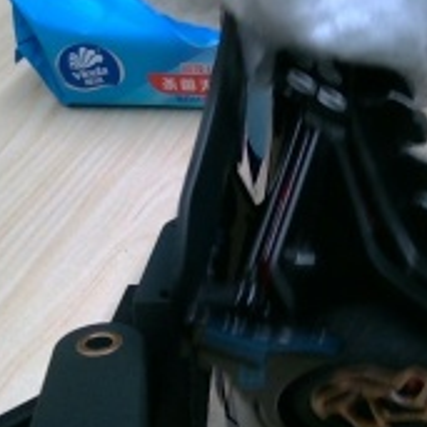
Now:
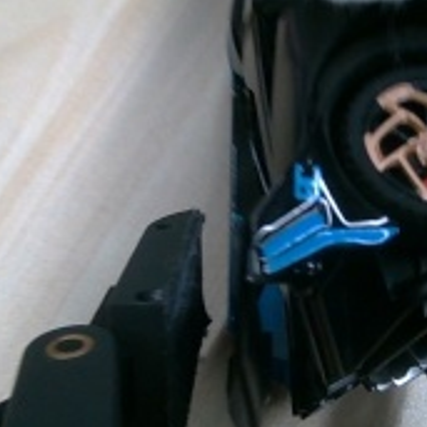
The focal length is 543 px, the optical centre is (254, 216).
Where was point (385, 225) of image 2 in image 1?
out of view
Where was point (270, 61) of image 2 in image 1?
moved
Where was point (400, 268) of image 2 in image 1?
moved
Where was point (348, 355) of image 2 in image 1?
moved
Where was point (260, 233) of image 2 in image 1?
moved
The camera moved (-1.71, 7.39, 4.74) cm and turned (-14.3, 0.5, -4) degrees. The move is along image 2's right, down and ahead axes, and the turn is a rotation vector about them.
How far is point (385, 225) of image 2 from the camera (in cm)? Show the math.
Same point in image 1: out of view, so can't triangulate
Estimated depth ≈ 7.3 cm
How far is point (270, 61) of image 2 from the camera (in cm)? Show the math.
Same point in image 1: it moved, so can't triangulate
Estimated depth ≈ 9.2 cm
